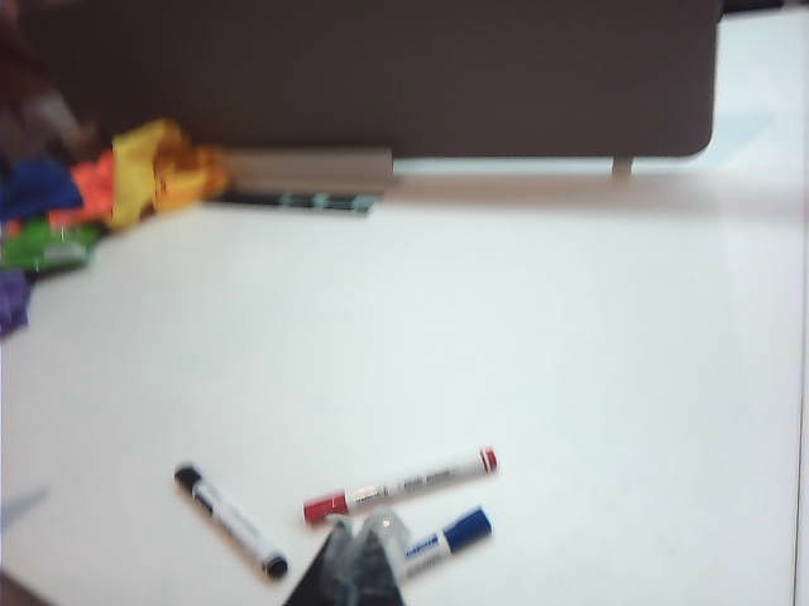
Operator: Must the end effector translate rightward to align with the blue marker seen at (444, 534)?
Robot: yes
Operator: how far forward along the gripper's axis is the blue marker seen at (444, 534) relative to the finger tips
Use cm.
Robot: It's 18.4cm.
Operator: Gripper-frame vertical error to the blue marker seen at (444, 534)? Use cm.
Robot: You'd move 25.1cm down.
